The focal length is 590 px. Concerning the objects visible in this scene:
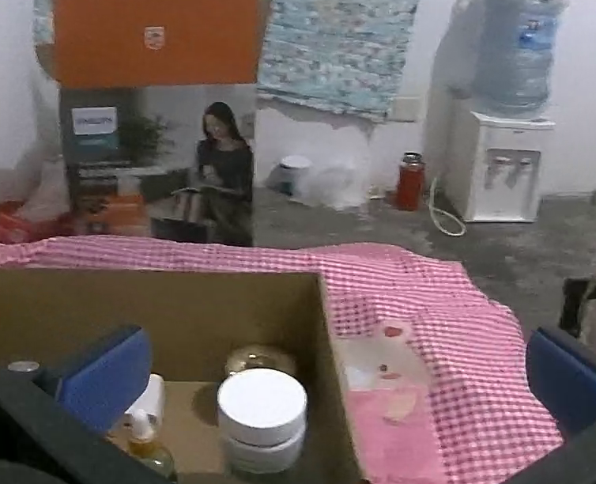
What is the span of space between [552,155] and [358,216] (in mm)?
785

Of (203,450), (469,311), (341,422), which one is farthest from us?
(469,311)

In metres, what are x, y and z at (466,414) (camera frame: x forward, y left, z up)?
(0.472, -0.140, -0.148)

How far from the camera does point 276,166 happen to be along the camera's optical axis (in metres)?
2.03

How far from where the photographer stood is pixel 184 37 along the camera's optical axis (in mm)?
1187

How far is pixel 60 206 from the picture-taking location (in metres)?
1.53

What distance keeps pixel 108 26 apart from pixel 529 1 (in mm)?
1198

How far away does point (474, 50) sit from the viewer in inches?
72.70

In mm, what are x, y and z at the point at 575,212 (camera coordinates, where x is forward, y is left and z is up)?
(1987, -1008, 98)

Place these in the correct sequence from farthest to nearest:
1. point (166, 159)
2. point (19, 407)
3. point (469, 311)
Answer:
1. point (166, 159)
2. point (469, 311)
3. point (19, 407)

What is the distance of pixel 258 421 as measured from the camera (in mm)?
329

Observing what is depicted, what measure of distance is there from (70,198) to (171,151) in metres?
0.27

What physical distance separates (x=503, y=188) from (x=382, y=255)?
1289mm

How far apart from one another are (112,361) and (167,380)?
1.377ft

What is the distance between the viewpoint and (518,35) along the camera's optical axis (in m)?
1.62

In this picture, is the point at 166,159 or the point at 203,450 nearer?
the point at 203,450

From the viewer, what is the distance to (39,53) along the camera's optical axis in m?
1.18

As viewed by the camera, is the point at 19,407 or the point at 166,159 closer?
the point at 19,407

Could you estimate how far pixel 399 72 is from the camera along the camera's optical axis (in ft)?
6.23

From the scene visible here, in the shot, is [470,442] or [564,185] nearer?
[470,442]

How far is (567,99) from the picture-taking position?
1927 mm

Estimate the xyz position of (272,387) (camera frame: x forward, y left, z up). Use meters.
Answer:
(0.354, 0.016, -0.089)

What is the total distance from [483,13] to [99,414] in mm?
1906
